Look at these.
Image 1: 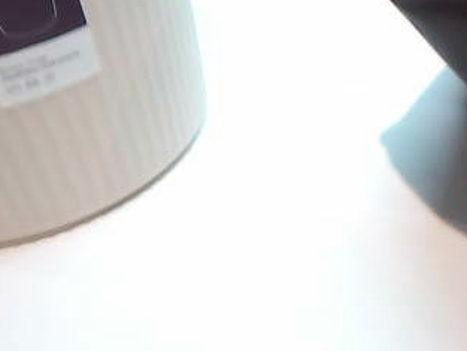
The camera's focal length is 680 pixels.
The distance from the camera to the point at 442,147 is 33.8 centimeters.
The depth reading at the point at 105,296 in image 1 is 30.3 centimeters.
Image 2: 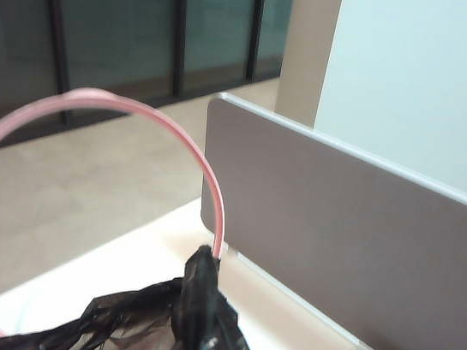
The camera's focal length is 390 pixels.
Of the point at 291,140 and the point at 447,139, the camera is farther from the point at 447,139.
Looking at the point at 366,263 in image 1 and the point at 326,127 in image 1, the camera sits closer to the point at 366,263 in image 1.
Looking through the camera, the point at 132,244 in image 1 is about 32.7 centimeters away.
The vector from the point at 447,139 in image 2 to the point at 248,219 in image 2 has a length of 162.9 centimeters.
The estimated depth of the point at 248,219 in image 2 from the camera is 78.8 centimeters.
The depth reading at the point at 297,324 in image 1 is 26.8 centimeters.
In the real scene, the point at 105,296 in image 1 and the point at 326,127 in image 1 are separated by 14.7 centimeters, point to point.
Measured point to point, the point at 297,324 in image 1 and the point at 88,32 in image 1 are 14.8 centimeters apart.
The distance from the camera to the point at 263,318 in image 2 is 73.9 centimeters.
